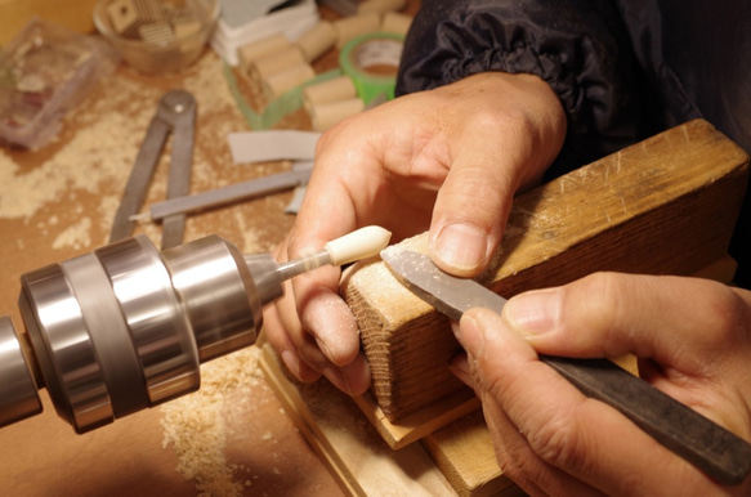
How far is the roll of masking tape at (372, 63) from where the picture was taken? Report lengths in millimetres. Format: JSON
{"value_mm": 674}

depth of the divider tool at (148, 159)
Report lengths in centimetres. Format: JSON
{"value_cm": 60.1}

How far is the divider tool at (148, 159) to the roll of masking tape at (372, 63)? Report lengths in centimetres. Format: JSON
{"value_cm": 17.0}

